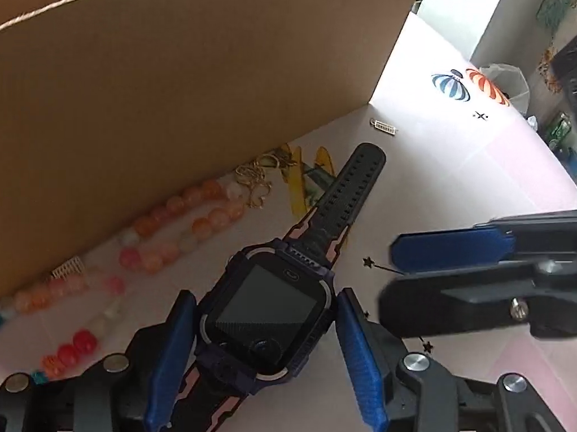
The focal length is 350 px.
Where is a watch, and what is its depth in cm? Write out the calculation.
Pixel: (266, 313)
Edge pixels: (208, 293), (306, 362)
Span in the image = sqrt((306 - 208)^2 + (362 - 293)^2) = 120 px
True span ≈ 4.0 cm
Depth = focal length * true span / span in the image = 350 * 4.0 / 120 = 11.7 cm
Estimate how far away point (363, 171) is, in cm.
17.7
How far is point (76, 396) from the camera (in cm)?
6.3
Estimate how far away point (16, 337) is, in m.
0.12
